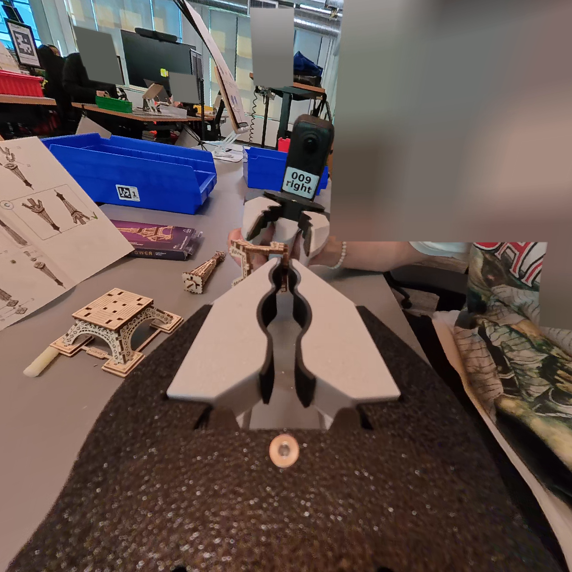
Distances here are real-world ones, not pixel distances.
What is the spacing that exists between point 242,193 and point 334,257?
0.472m

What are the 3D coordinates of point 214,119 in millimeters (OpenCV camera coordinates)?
(-1255, -2932, 4221)

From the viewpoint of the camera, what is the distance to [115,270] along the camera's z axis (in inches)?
13.08

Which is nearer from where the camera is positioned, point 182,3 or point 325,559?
point 325,559

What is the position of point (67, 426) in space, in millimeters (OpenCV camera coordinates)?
(-161, 104, 177)

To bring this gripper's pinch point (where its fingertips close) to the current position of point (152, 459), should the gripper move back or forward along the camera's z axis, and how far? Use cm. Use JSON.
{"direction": "back", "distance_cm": 10.4}

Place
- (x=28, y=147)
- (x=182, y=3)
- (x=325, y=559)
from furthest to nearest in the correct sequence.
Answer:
(x=182, y=3) → (x=28, y=147) → (x=325, y=559)

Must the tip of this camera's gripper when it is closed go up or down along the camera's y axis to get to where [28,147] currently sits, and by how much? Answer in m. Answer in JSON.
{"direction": "up", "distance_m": 0.148}

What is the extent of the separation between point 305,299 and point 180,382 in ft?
0.178

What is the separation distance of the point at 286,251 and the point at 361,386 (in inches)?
3.80

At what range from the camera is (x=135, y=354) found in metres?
0.227

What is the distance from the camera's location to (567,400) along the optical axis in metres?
0.240

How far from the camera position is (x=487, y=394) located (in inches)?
11.57

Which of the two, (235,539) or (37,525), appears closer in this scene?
(235,539)

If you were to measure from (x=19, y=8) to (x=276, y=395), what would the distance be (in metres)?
8.843

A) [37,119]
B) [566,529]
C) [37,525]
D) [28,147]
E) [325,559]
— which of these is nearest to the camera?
[325,559]

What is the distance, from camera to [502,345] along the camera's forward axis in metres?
0.308

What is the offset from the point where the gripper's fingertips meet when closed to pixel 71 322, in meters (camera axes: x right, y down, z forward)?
(-0.226, 0.052, 0.099)

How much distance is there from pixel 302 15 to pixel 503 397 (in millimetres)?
7421

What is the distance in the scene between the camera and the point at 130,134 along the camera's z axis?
287.3cm

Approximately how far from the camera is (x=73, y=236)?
11.90 inches

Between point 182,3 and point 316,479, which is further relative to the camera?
point 182,3

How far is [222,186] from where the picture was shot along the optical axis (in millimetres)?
753

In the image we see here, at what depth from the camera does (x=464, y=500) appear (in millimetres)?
43

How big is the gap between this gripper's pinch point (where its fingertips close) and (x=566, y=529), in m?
0.366

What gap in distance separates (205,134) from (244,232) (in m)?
5.103

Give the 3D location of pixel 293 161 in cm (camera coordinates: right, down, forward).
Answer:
(0.8, -14.2, 27.3)
